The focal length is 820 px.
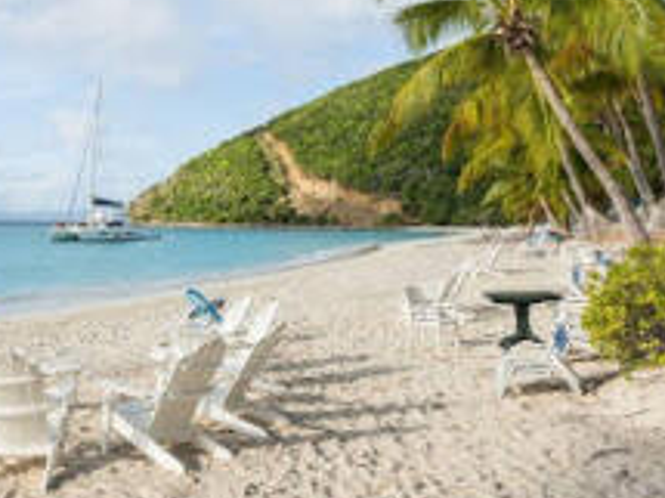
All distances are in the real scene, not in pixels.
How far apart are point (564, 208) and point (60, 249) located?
34.4 m

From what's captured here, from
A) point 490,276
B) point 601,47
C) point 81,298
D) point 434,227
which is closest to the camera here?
point 601,47

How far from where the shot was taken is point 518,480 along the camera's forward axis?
5.18 metres

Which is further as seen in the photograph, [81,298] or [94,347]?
[81,298]

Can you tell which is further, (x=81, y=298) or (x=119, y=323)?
(x=81, y=298)

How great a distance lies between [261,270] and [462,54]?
67.2 feet

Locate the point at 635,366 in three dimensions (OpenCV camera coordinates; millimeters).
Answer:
(2367, 956, 7528)

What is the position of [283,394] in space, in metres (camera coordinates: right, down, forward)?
(-0.50, 1.27, 7.34)

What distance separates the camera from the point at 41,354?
10.8 meters

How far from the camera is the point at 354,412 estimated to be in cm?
683

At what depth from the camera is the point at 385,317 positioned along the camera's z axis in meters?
12.9

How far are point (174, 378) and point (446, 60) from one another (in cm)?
1141

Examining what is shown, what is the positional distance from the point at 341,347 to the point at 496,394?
116 inches

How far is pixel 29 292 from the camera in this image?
984 inches

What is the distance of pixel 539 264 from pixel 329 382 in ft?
59.0

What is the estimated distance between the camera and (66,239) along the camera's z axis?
6484cm

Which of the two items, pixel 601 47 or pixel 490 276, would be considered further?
pixel 490 276

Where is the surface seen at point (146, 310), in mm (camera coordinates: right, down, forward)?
(-4213, 1378, 17845)

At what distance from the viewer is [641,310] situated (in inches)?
301

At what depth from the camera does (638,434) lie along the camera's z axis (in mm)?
6234

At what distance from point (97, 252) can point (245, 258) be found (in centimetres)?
1225

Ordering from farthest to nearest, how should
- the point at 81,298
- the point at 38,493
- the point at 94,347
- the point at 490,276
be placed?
1. the point at 81,298
2. the point at 490,276
3. the point at 94,347
4. the point at 38,493

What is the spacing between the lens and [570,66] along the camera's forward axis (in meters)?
17.9
